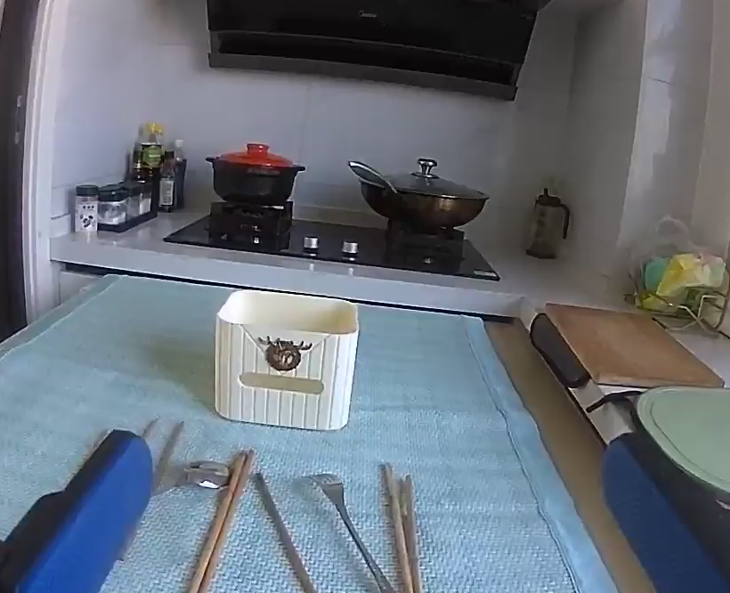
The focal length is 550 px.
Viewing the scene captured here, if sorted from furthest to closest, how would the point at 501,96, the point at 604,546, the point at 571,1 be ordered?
the point at 501,96 → the point at 571,1 → the point at 604,546

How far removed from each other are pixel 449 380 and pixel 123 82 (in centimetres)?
114.6

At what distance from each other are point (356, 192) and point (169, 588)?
1359mm

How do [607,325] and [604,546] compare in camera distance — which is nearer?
[604,546]

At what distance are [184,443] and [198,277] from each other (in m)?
0.57

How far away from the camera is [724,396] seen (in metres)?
0.62

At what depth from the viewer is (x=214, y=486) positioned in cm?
50.0

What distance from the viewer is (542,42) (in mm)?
1458

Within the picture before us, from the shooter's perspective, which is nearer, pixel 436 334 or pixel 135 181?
pixel 436 334

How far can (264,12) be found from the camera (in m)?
1.30

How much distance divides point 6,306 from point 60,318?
0.36 m

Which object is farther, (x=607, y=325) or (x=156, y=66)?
(x=156, y=66)

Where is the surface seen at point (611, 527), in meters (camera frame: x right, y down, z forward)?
(0.253, 0.243, 0.491)

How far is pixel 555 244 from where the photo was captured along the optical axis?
4.866 feet

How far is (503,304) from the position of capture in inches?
42.65

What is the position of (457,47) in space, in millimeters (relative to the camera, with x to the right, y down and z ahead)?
(246, -664, 1344)

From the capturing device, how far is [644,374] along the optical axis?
67.5 cm

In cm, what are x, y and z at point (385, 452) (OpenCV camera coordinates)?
(2.3, 17.8, 60.6)

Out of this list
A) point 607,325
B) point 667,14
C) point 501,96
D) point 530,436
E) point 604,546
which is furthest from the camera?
point 501,96

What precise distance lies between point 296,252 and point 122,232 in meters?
0.42

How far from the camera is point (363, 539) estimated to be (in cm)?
46.1

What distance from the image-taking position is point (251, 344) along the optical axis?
596 millimetres

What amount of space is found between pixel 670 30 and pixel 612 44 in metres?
0.20
